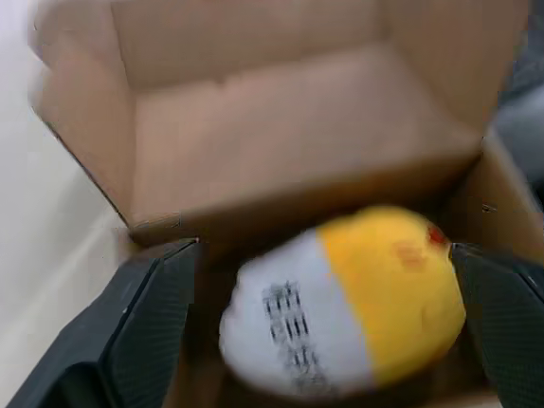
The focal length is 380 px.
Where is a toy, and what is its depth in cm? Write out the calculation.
Position in the image: (377, 294)
Edges: (312, 229), (364, 390)
Size in the image = √((364 - 312)² + (390 - 229)²) = 169 px
Actual size ≈ 6.5 cm
Depth = focal length × actual size / size in the image = 380 × 6.5 / 169 = 14.6 cm
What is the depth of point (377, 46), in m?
0.238
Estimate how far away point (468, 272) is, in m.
0.090
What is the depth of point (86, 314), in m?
0.063
